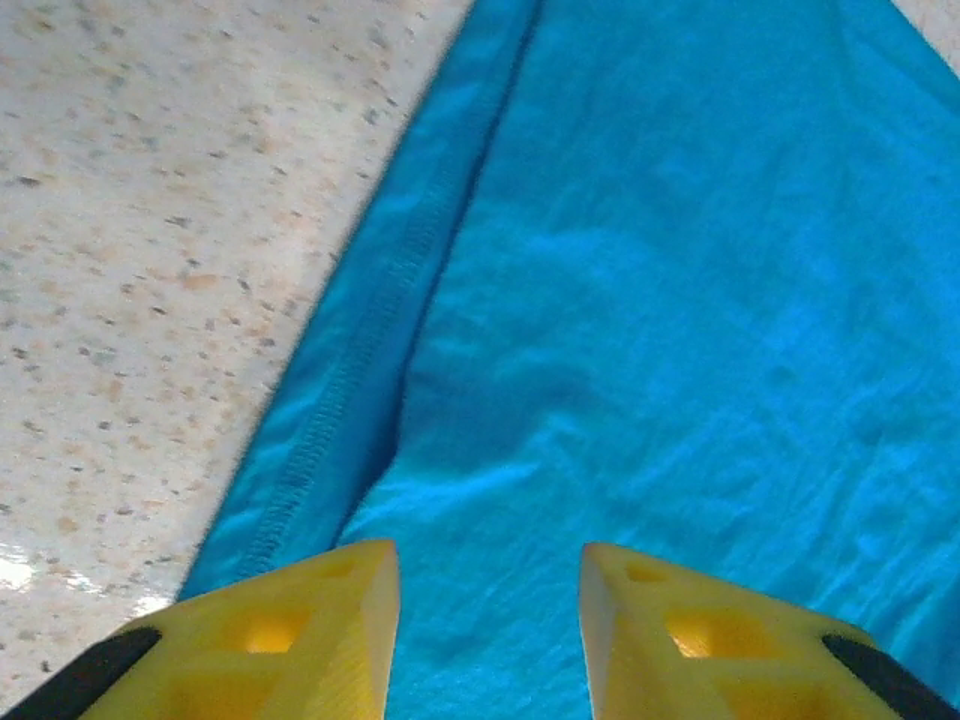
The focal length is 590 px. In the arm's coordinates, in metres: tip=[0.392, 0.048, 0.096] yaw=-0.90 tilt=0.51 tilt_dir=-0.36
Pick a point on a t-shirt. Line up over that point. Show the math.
T-shirt: pixel (675, 300)
Going straight down, the gripper lands at: (363, 421)
Offset right in the image ≈ 0.109 m
Offset up in the image ≈ 0.030 m
Image right, in the arm's axes = (cos(yaw), sin(yaw)) = (cos(-0.90), sin(-0.90)) = (0.622, -0.783)
Image up, in the arm's axes = (-sin(yaw), cos(yaw)) = (0.783, 0.622)
Move = offset right × image right + offset up × image up = 0.109 × (0.622, -0.783) + 0.030 × (0.783, 0.622) = (0.091, -0.067) m
Goal = tip + move = (0.392, 0.048) + (0.091, -0.067) = (0.483, -0.019) m
Distance to move = √(0.091² + (-0.067)²) = 0.113 m
Lined up to begin with (within 0.02 m)? 0.113 ≥ 0.02, so no
